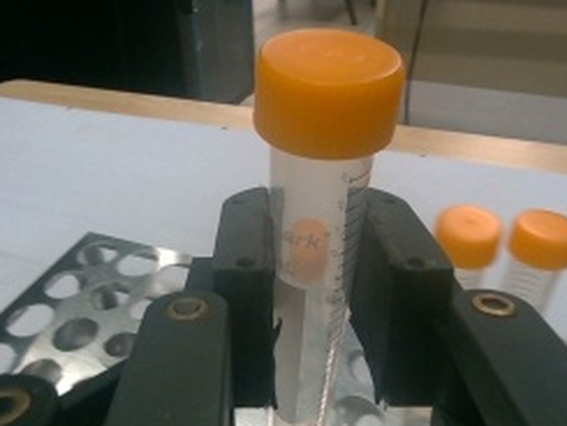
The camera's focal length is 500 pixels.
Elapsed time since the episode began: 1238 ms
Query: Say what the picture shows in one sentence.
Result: The picture shows a black gripper grasping a clear tube with an orange cap over a pale table, with a holed metal rack and other capped tubes nearby.
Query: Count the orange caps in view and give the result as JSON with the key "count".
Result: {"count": 3}
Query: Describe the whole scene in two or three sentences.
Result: A black two-fingered gripper holds a clear plastic tube with an orange screw cap upright above a pale table. A metal rack with round holes sits on the left, and two more orange-capped tubes stand on the right. The background beyond the table's wooden edge is partly dark.
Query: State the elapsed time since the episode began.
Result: The elapsed time since the episode began is 1238 ms.
Query: Please determine whether the white table seen at 40,156 is closer to the camera than the metal rack seen at 86,306.
Result: No.
